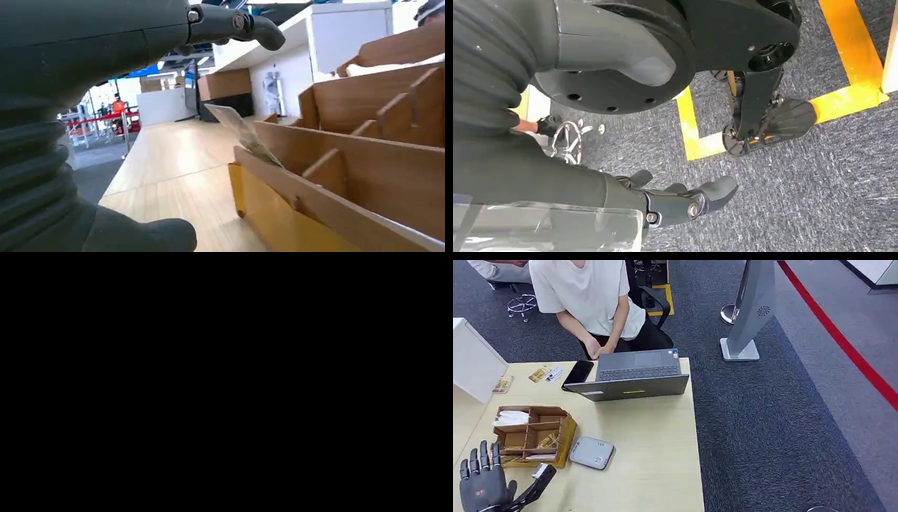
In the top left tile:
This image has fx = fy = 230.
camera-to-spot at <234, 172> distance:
192 mm
